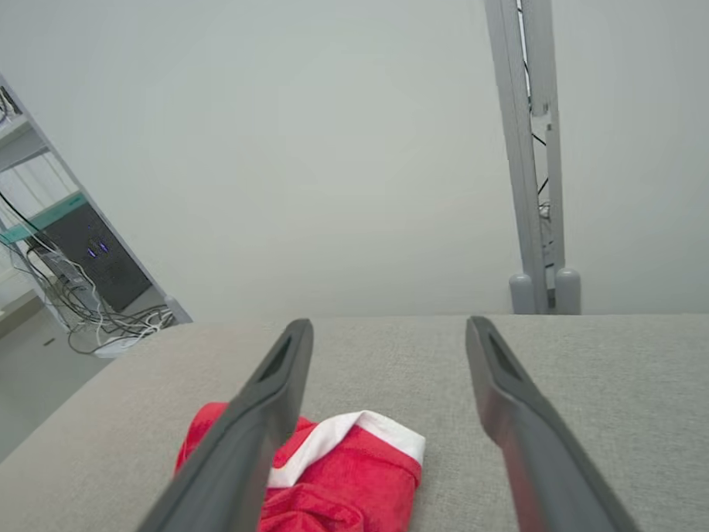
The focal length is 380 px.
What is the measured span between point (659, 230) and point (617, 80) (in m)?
0.223

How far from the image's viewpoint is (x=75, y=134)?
2.946 ft

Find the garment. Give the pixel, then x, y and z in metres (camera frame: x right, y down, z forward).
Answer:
(339,482), at (-0.010, 0.145, 0.254)

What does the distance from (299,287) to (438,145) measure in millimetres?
459

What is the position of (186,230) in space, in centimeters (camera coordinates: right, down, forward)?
(-39.5, -8.5, 93.0)

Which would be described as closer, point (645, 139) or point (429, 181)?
point (645, 139)

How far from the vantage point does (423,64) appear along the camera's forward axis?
529 millimetres

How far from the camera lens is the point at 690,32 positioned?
0.385 m

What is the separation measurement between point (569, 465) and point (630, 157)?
1.863 feet

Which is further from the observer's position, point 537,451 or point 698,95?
point 698,95

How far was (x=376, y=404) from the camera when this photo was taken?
355 mm

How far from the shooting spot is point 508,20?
465mm

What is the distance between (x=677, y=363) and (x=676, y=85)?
1.133 feet

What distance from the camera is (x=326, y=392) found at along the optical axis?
0.392 meters

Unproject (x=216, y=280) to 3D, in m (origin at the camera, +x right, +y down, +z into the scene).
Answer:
(-0.346, 0.036, 0.990)

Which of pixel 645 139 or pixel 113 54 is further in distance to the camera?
pixel 113 54

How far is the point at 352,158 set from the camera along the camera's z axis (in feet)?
2.145

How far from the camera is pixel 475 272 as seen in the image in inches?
26.42
